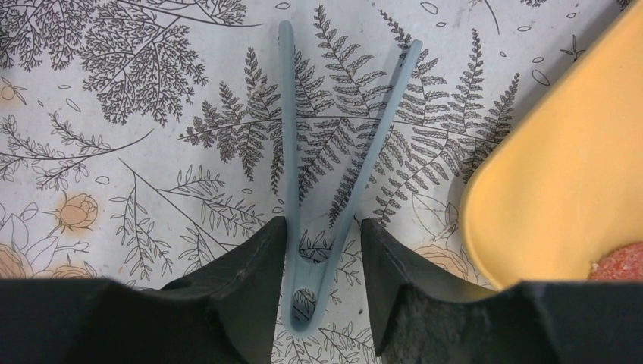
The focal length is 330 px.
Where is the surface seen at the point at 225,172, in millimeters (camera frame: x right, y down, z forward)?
(-47, -6, 155)

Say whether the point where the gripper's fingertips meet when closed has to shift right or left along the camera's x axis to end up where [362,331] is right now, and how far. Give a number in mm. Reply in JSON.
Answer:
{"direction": "right", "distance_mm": 18}

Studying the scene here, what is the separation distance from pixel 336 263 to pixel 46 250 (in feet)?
0.469

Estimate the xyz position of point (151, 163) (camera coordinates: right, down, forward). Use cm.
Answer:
(-8.3, -1.1, 15.7)

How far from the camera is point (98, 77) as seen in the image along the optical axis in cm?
15.7

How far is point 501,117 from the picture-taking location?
149 mm

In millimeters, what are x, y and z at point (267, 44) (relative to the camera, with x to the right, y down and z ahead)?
(-27, -66, 153)

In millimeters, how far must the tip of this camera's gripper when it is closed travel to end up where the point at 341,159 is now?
32

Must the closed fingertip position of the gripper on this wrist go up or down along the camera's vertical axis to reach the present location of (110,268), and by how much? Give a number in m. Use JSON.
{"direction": "down", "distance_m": 0.022}

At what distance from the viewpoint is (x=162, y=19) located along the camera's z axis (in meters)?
0.154

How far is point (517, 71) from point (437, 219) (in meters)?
0.077

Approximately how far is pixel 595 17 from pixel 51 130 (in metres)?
0.260

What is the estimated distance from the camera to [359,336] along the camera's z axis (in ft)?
0.508

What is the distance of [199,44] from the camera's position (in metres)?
0.154

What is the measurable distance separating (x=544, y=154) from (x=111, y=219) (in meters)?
0.204

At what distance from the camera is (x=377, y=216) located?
0.153 meters

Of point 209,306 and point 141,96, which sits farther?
point 141,96

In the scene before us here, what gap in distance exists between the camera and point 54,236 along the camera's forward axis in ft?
0.524

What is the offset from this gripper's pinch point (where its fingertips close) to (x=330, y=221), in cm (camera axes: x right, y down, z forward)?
(0.3, -0.2, 0.4)

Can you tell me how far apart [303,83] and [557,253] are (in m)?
0.139

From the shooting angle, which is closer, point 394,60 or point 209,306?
point 209,306

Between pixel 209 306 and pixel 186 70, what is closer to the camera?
pixel 209 306

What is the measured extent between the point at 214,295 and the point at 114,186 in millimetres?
125

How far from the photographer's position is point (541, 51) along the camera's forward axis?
0.148 m

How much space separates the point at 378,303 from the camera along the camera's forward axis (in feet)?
0.314
